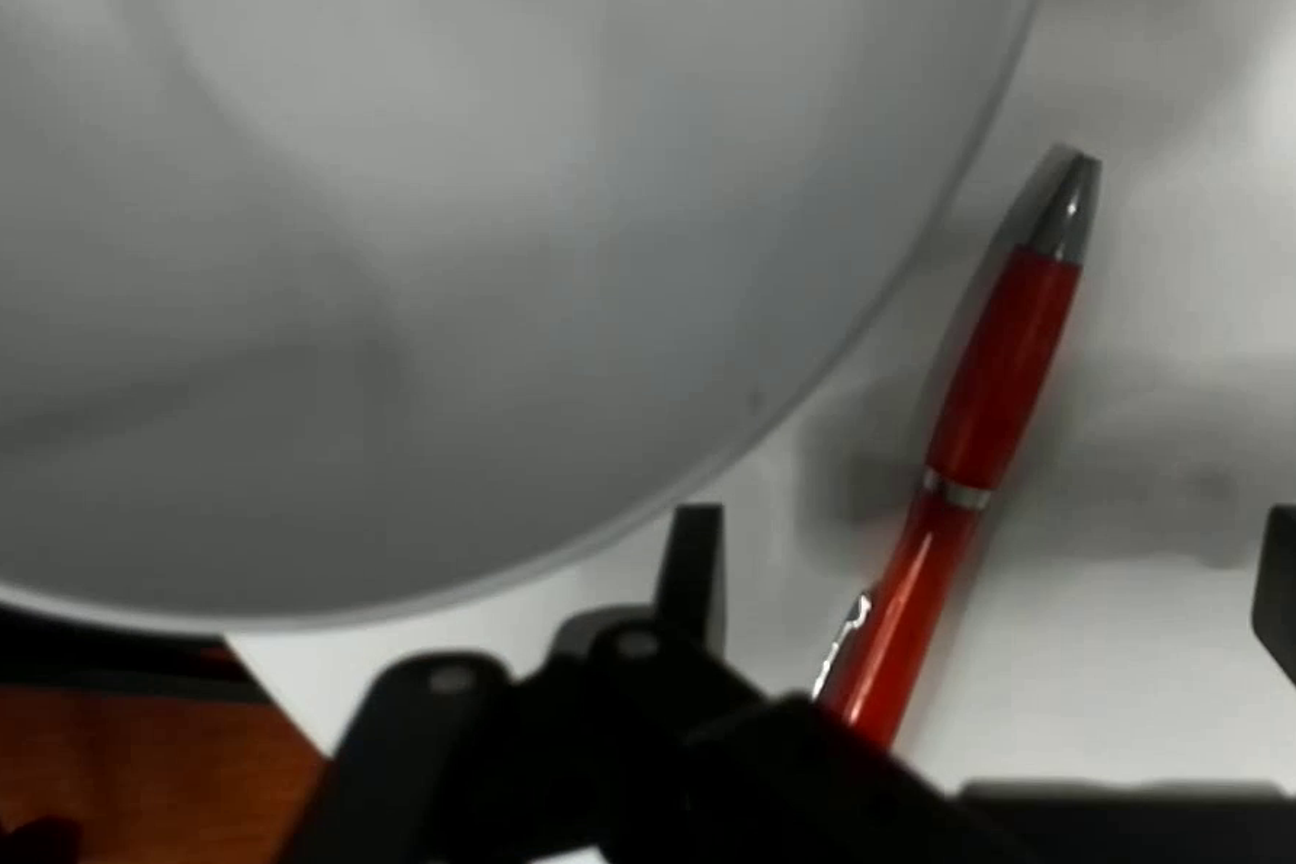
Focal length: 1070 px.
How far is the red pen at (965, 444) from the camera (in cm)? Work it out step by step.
Real span ≈ 1.3 cm
Opposite edges: (933, 431), (1010, 463)
Span in the image = √((1010 − 933)² + (463 − 431)²) = 83 px
Distance = focal length × real span ÷ span in the image = 1070 × 1.3 ÷ 83 = 16.8 cm
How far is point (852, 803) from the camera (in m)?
0.085
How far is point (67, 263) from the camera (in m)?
0.145
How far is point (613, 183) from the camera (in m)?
0.154
